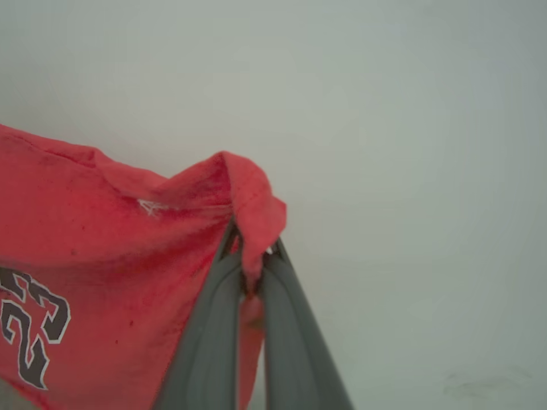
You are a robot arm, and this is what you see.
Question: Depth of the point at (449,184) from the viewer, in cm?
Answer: ~26.9 cm

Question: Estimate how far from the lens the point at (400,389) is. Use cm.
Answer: ~38.4 cm

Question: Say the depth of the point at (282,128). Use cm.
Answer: ~26.4 cm

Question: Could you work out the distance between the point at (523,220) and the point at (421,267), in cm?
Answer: ~10.0 cm

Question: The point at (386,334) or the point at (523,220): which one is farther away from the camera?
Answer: the point at (386,334)

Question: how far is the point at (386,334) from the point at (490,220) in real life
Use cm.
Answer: ~17.2 cm

